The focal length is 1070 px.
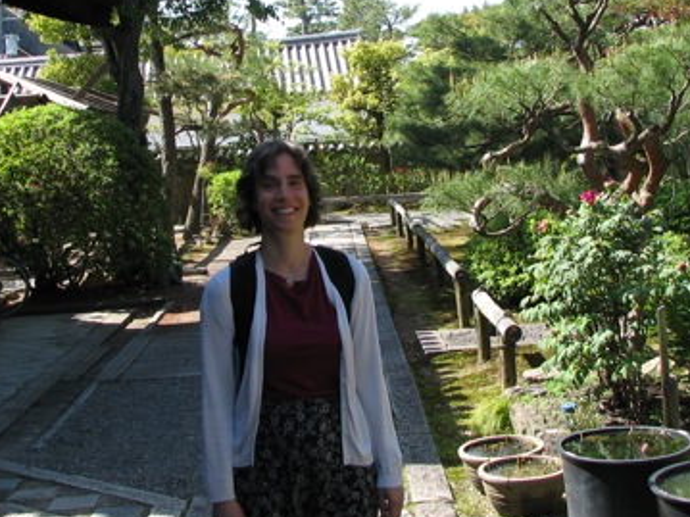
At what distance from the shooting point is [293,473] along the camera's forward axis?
289cm

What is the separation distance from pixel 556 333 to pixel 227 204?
16.2 meters

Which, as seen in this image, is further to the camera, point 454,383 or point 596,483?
point 454,383

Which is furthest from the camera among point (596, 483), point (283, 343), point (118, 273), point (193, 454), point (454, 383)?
point (118, 273)

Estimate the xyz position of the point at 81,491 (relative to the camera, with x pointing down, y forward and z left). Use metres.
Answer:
(1.22, 5.73, 1.38)

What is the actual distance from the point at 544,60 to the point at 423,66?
187 inches

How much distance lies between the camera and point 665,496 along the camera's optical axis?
421cm

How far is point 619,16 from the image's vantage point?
1132cm

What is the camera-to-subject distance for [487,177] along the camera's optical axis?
32.8 ft

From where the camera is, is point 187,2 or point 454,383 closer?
point 454,383

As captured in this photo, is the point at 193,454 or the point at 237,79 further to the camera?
the point at 237,79

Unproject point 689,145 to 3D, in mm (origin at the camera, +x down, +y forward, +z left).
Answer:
(-1208, 11283, -3670)

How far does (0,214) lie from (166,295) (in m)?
2.08

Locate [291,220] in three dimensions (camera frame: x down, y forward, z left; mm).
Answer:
(-109, 3002, 151)

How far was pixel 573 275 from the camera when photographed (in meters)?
5.96

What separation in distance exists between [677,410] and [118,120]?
892 centimetres

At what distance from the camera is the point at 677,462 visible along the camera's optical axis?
15.4 ft

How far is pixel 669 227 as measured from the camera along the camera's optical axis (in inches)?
480

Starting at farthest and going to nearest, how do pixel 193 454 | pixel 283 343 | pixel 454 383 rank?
pixel 454 383 → pixel 193 454 → pixel 283 343

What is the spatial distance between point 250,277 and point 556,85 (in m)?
6.74

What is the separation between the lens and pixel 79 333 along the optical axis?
34.3ft

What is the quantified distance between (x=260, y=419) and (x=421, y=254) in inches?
471

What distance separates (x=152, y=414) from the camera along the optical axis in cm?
737
